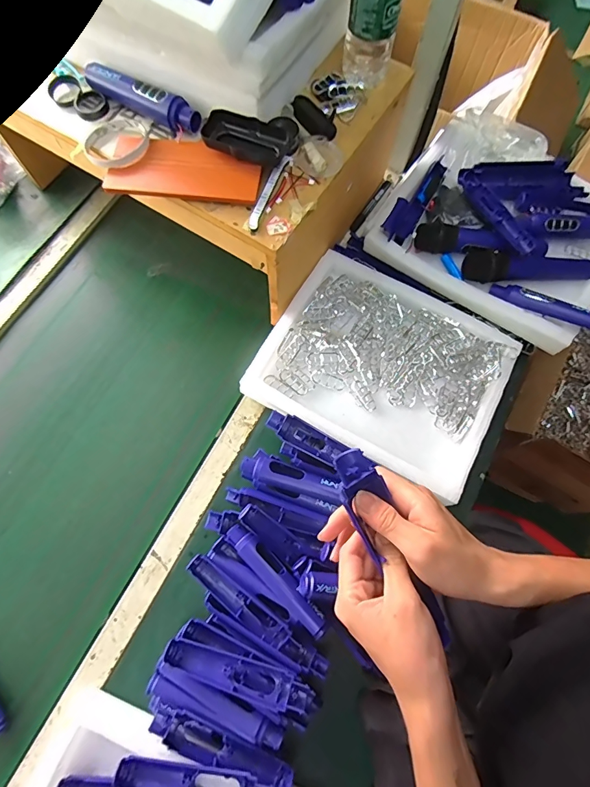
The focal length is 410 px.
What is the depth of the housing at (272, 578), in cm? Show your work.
Endpoints: (231, 527), (320, 637)
Actual size ≈ 18.5 cm
Size in the image = √((320 - 231)² + (637 - 527)²) = 141 px
Distance from the camera = focal length × actual size / size in the image = 410 × 18.5 / 141 = 53.8 cm
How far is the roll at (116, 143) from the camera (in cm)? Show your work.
Endpoints: (83, 143), (149, 143)
Actual size ≈ 8.6 cm
Size in the image = 149 - 83 = 66 px
Distance from the camera = focal length × actual size / size in the image = 410 × 8.6 / 66 = 53.4 cm
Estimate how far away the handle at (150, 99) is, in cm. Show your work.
Endpoints: (85, 66), (200, 129)
Actual size ≈ 17.4 cm
Size in the image = √((200 - 85)² + (129 - 66)²) = 131 px
Distance from the camera = focal length × actual size / size in the image = 410 × 17.4 / 131 = 54.5 cm
